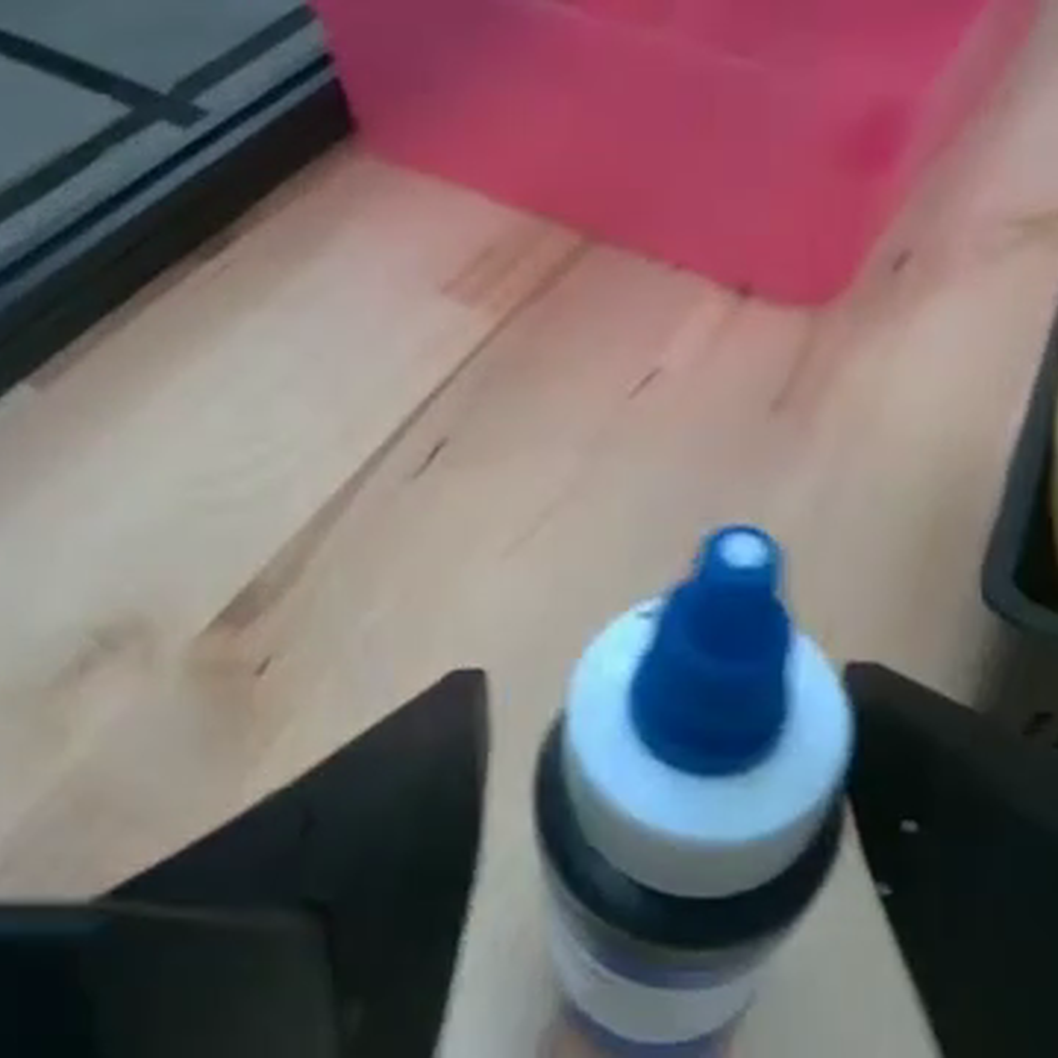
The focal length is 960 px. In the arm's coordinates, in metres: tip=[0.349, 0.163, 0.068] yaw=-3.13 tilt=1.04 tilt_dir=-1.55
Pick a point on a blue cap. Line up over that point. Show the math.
Blue cap: at (709, 677)
Spot straight below the gripper: (652, 925)
Gap right in the picture ≈ 0.001 m
Gap up in the picture ≈ -0.015 m (measured parallel to the ground, though from here the point appears above the landing spot)
Picture right, in the arm's axes = (cos(yaw), sin(yaw)) = (cos(-3.13), sin(-3.13)) = (-1.000, -0.012)
Picture up, in the arm's axes = (-sin(yaw), cos(yaw)) = (0.012, -1.000)
Move = gap right × picture right + gap up × picture up = 0.001 × (-1.000, -0.012) + (-0.015) × (0.012, -1.000) = (-0.001, 0.015) m
New position = tip + move = (0.349, 0.163) + (-0.001, 0.015) = (0.348, 0.178) m
Distance to move = √((-0.001)² + 0.015²) = 0.015 m
Lined up already (within 0.02 m)? 0.015 < 0.02, so yes
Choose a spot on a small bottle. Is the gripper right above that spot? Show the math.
Small bottle: at (695, 747)
Spot straight below the gripper: (652, 925)
Gap right in the picture ≈ 0.000 m
Gap up in the picture ≈ -0.018 m (measured parallel to the ground, though from here the point appears above the landing spot)
Picture right, in the arm's axes = (cos(yaw), sin(yaw)) = (cos(-3.13), sin(-3.13)) = (-1.000, -0.012)
Picture up, in the arm's axes = (-sin(yaw), cos(yaw)) = (0.012, -1.000)
Move = gap right × picture right + gap up × picture up = 0.000 × (-1.000, -0.012) + (-0.018) × (0.012, -1.000) = (0.000, 0.018) m
New position = tip + move = (0.349, 0.163) + (0.000, 0.018) = (0.349, 0.181) m
Distance to move = √(0.000² + 0.018²) = 0.018 m
Lined up (within 0.02 m)? 0.018 < 0.02, so yes
